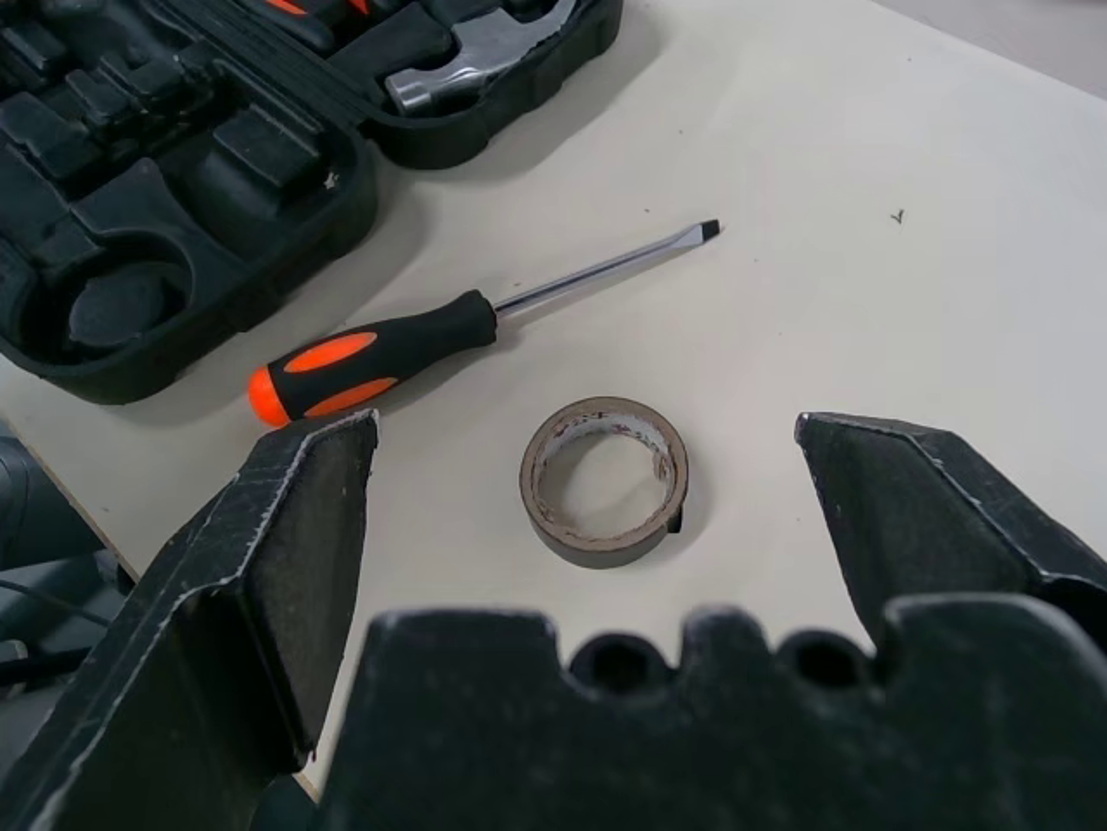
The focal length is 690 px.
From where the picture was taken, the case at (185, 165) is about 0.28 metres away.
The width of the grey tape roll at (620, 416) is 0.05 metres.
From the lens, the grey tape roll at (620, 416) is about 0.21 metres away.
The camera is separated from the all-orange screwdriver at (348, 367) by 0.22 metres.
